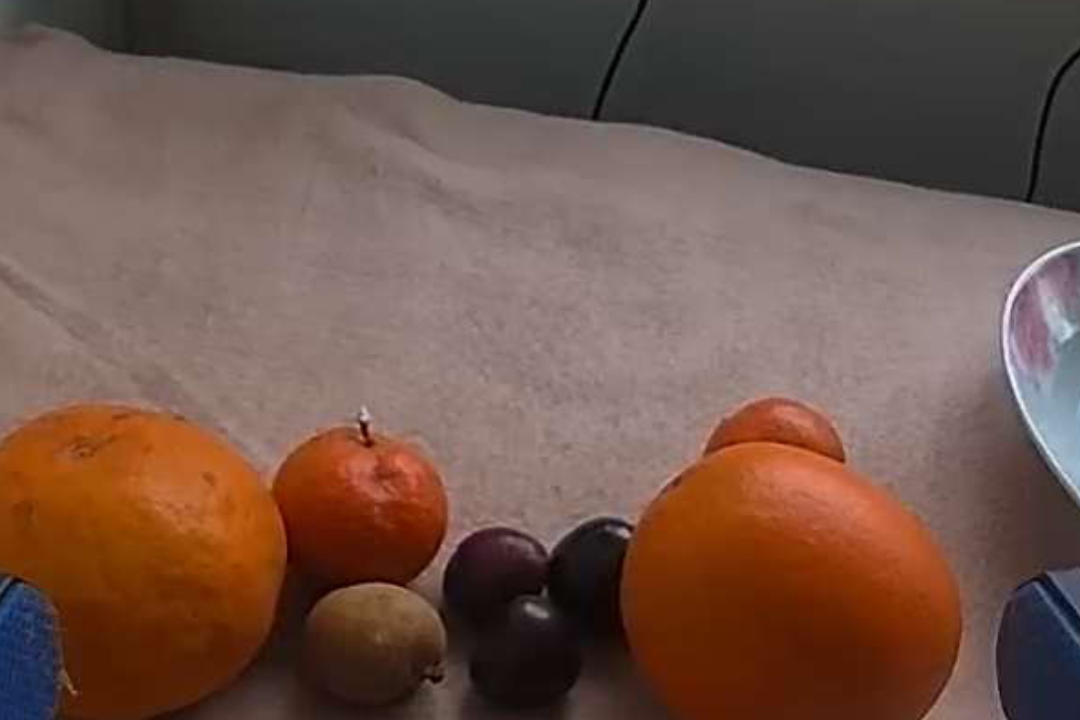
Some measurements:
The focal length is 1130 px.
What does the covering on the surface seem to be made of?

Fabric

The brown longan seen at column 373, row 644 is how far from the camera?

~220 mm

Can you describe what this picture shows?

It shows orange fruits of different sizes, a small brown fruit and three dark purple ones on a cloth-covered surface, with blue gripper tips at the lower edges and part of a dish on the right.

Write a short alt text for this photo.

Several round fruits sit in a cluster on a pinkish-beige cloth, with part of a bowl at the right edge.

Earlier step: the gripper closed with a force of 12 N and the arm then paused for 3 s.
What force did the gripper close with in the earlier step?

12 N

